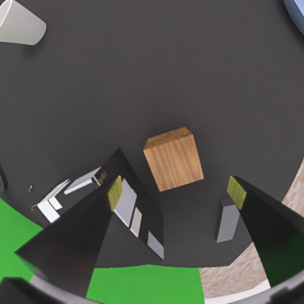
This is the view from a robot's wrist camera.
> How far away does the block at 174,159 sit from the point where this was shot, in centimetres? No need to be exact.
~14 centimeters
> At what distance from the camera does pixel 228,28 appear, in centimetres? No need to be exact.
~13 centimeters
> How far away from the viewer does pixel 214,125 sit, in centimetres? No need to be exact.
~17 centimeters
